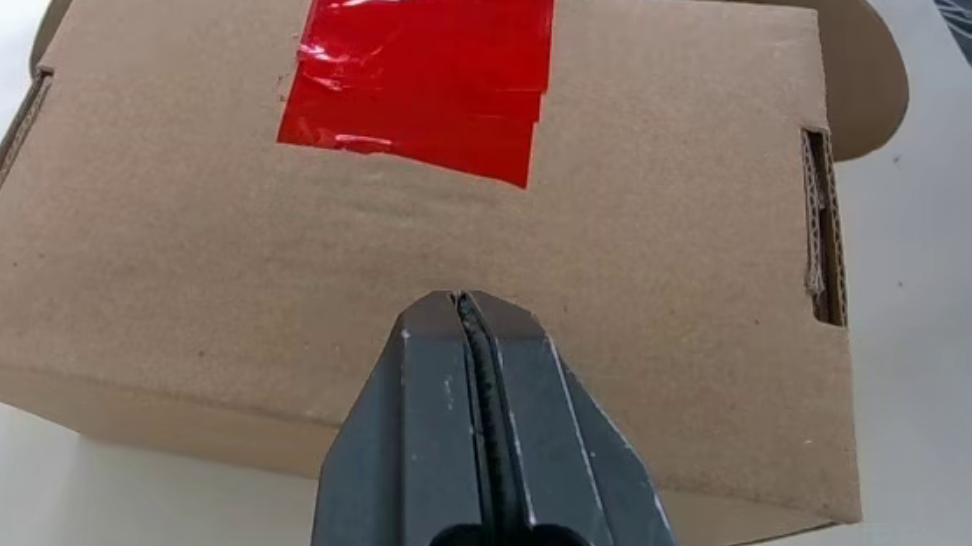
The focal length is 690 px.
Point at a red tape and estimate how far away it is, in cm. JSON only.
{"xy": [421, 63], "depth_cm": 12.3}
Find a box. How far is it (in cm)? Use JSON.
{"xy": [169, 279], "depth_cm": 10.8}
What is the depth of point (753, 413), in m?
0.092
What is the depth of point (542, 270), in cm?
10.4
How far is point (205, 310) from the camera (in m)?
0.104
